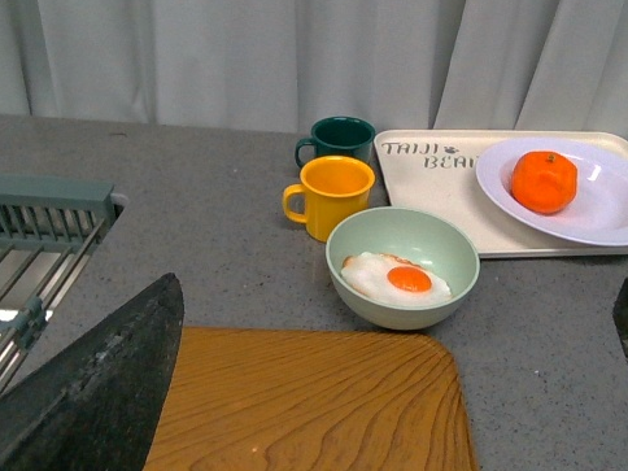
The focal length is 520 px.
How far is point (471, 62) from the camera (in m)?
0.690
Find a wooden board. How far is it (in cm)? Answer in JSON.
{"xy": [310, 417], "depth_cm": 36.8}
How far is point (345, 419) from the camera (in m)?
0.368
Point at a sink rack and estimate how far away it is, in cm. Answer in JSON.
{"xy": [11, 256], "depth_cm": 60.3}
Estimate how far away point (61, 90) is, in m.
0.733
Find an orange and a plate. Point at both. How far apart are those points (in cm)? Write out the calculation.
Orange: pixel (543, 182), depth ≈ 58.3 cm
Plate: pixel (620, 210), depth ≈ 62.8 cm
Offset in the image plane ≈ 11.8 cm
Depth offset = 62.8 - 58.3 = 4.5 cm
Total distance = sqrt(offset in the image plane^2 + depth offset^2) = sqrt(11.8^2 + 4.5^2) = 12.6 cm
